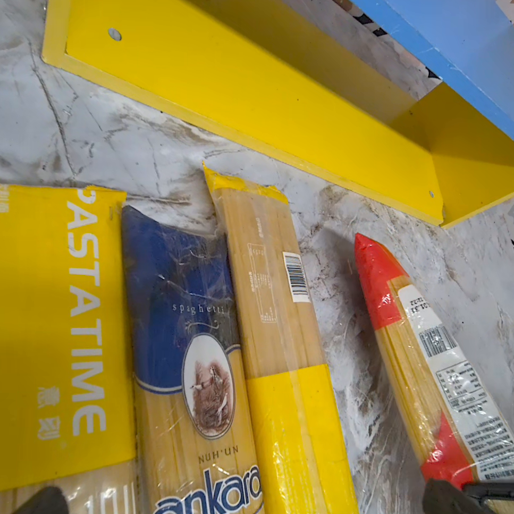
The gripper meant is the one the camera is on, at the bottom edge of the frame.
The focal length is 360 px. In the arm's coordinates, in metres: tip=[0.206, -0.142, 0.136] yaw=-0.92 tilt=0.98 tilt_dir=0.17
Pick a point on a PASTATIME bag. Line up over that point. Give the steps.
PASTATIME bag: at (38, 343)
Spot straight below the gripper: (122, 484)
Gap right in the picture: about -0.047 m
Gap up in the picture: about 0.059 m
Picture right, in the arm's axes = (cos(yaw), sin(yaw)) = (cos(-0.92), sin(-0.92)) = (0.606, -0.796)
Picture up, in the arm's axes = (-sin(yaw), cos(yaw)) = (0.796, 0.606)
Move = gap right * picture right + gap up * picture up = -0.047 * (0.606, -0.796) + 0.059 * (0.796, 0.606) = (0.018, 0.073) m
Goal = tip + move = (0.206, -0.142) + (0.018, 0.073) = (0.224, -0.069) m
Distance to move = sqrt(0.018^2 + 0.073^2) = 0.075 m
Lined up to begin with (within 0.02 m)? 0.075 >= 0.02, so no
